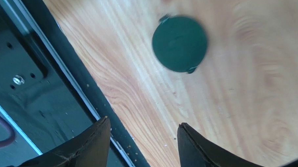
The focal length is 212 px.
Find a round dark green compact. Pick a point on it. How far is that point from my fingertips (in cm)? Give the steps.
Where the fingertips would meet: at (143, 124), depth ≈ 14.9 cm
Round dark green compact: at (180, 43), depth ≈ 20.0 cm
Forward = object depth − fingertip depth = 20.0 − 14.9 = 5.1 cm
Right of the fingertips ≈ 3.4 cm
Down from the fingertips ≈ -7.1 cm
Distance = √(forward² + right² + down²) = √(5.1² + 3.4² + (-7.1)²) = 9.4 cm
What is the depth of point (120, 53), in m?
0.224
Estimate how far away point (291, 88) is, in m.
0.204
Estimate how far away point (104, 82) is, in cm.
24.7
